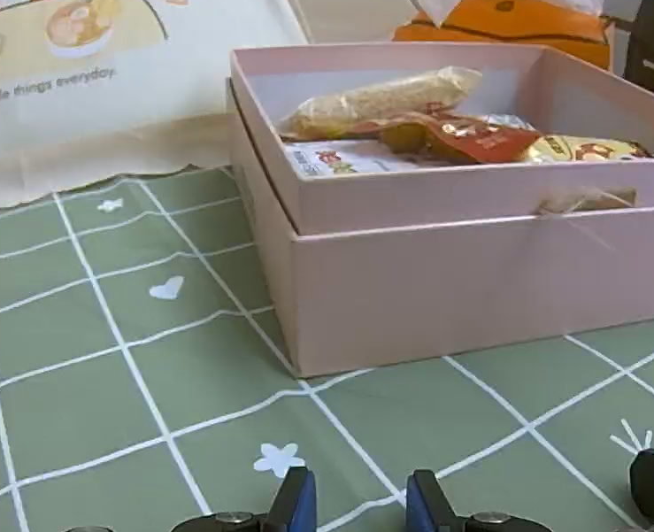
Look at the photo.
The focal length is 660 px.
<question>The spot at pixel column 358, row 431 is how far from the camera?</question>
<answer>Around 0.188 m</answer>
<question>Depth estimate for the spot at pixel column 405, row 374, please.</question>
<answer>Around 0.212 m</answer>
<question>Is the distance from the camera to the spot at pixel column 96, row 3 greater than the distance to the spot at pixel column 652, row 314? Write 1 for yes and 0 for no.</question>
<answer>1</answer>
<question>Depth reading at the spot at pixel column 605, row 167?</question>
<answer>Around 0.202 m</answer>
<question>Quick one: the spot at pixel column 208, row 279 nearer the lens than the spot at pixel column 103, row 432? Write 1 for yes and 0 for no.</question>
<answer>0</answer>
